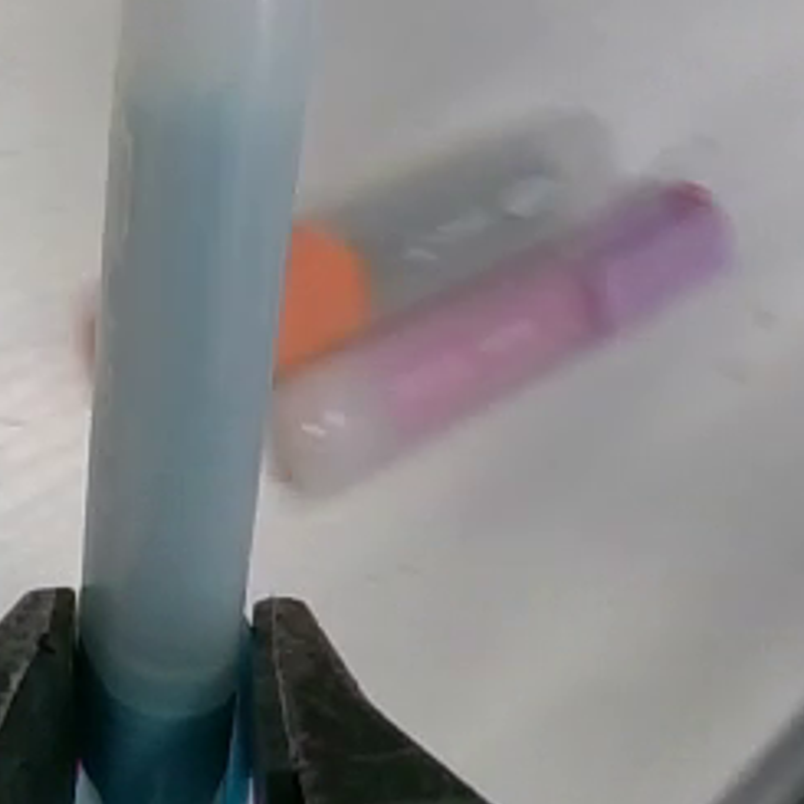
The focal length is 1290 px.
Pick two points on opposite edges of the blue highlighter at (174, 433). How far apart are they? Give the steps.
Real span ≈ 1.6 cm
Edge pixels: (92, 427), (259, 440)
Apparent span = sqrt((259 - 92)^2 + (440 - 427)^2) = 168 px
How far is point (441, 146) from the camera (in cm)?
27.2
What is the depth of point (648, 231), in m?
0.288
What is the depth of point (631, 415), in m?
0.316
